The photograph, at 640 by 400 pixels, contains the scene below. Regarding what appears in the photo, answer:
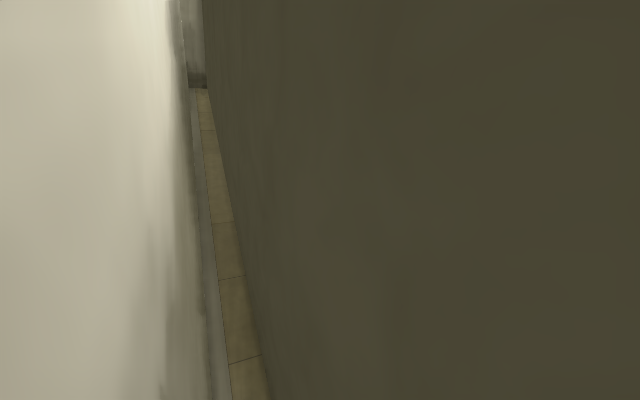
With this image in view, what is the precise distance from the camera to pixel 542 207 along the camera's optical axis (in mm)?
222

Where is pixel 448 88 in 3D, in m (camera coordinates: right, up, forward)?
(0.136, 0.118, 0.293)

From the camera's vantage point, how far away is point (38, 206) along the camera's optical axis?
9.2cm

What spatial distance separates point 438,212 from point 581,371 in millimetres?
171

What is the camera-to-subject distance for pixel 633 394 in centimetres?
18.2

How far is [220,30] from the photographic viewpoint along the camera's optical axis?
2186mm

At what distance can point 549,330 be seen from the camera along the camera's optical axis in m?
0.23

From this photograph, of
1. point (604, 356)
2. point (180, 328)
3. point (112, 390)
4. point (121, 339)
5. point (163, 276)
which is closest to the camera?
point (112, 390)

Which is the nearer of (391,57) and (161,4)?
(391,57)

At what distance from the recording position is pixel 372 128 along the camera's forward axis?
42.5 cm

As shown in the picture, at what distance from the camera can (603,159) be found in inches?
7.31

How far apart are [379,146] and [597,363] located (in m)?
0.31

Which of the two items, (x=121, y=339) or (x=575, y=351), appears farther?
(x=575, y=351)

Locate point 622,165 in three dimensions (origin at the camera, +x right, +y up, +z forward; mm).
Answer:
(195, 22, 177)

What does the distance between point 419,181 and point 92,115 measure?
31.5 cm

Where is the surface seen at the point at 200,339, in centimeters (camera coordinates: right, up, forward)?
(-41.0, -47.9, 94.8)

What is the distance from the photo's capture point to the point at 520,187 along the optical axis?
0.23 meters

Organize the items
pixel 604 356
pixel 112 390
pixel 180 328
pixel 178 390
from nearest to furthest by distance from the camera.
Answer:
pixel 112 390 → pixel 604 356 → pixel 178 390 → pixel 180 328

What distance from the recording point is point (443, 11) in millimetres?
290

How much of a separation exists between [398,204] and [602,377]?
24.1cm

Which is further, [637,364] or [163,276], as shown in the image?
[163,276]

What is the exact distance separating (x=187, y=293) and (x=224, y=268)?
5.295 feet
